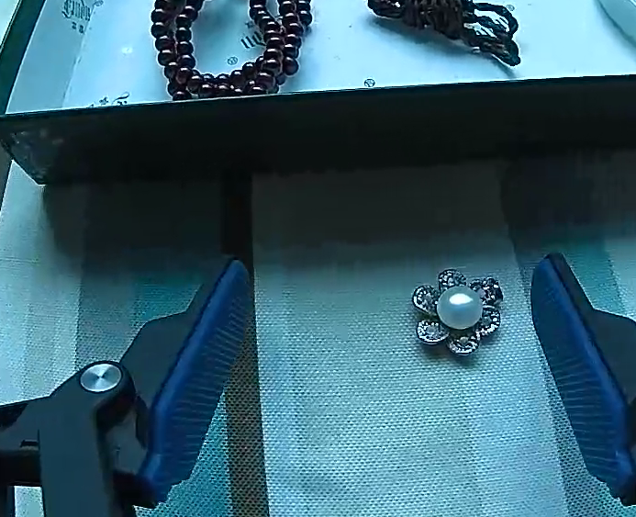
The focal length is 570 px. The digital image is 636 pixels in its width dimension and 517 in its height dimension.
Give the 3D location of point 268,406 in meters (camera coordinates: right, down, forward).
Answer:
(-0.012, 0.036, 0.133)

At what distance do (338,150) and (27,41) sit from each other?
3.95 inches

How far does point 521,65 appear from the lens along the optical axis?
6.30 inches

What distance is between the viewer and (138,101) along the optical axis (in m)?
0.166

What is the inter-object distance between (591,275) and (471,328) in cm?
3.7

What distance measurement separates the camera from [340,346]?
13.6 cm

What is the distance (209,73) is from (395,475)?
0.123 metres

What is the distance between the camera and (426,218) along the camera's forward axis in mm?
147

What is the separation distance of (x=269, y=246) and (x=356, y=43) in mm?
72

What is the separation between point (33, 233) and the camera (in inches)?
6.06

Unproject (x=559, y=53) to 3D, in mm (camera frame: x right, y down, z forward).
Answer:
(78, -64, 161)

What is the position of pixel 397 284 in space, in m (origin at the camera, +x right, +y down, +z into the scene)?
(0.020, 0.007, 0.141)

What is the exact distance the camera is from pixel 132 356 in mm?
93

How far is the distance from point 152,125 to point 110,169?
29 mm

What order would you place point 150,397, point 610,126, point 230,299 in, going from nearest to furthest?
1. point 150,397
2. point 230,299
3. point 610,126

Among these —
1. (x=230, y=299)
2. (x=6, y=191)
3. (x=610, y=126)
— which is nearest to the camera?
(x=230, y=299)

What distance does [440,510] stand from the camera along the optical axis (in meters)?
0.120

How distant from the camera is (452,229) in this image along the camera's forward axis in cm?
14.5

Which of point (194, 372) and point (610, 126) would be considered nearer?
point (194, 372)

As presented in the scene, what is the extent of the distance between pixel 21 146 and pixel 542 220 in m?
0.142

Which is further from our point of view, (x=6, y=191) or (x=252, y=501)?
(x=6, y=191)

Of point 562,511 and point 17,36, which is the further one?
point 17,36

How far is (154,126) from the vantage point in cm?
12.9
